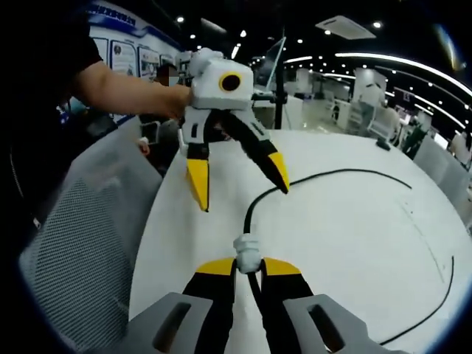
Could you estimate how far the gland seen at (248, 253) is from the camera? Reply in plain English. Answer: About 10.9 cm.
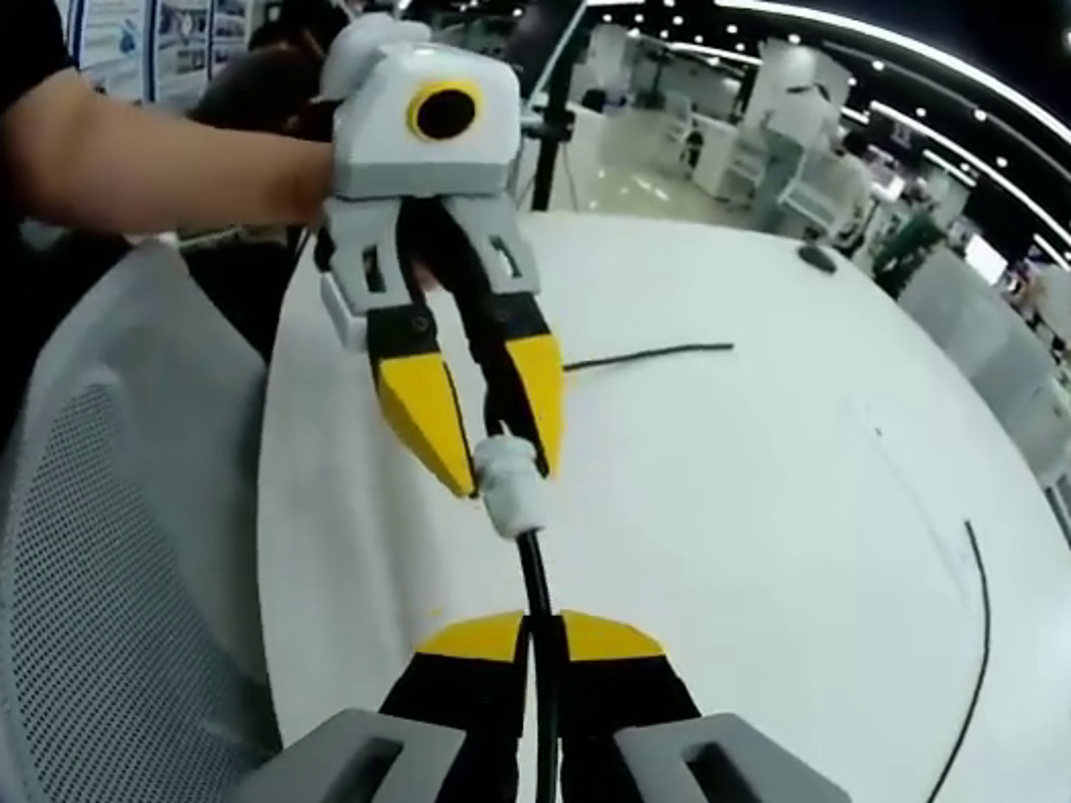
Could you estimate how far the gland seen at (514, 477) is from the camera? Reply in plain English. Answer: About 12.9 cm.
